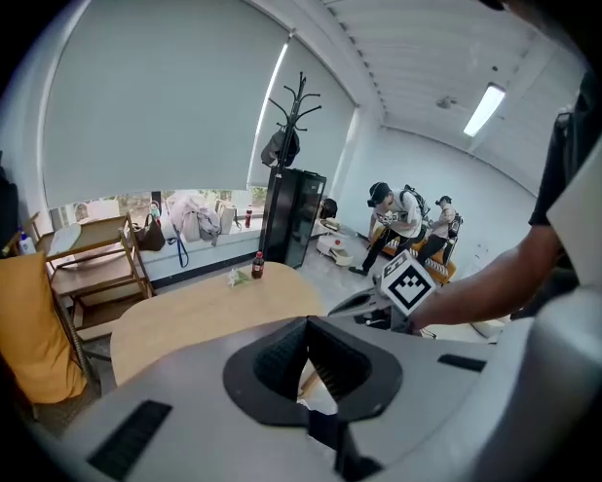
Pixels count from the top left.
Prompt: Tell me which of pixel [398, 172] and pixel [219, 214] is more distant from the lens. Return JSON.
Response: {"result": "pixel [398, 172]"}

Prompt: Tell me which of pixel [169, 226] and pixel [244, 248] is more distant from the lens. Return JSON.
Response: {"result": "pixel [244, 248]"}

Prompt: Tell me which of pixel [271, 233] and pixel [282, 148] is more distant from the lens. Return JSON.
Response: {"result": "pixel [271, 233]"}

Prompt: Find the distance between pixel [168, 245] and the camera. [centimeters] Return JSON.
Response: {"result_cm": 89}

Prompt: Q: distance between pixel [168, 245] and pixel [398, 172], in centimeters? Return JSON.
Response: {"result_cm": 383}

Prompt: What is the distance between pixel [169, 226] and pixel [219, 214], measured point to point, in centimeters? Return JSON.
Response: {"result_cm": 43}

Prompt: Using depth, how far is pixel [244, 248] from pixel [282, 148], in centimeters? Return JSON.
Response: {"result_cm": 104}

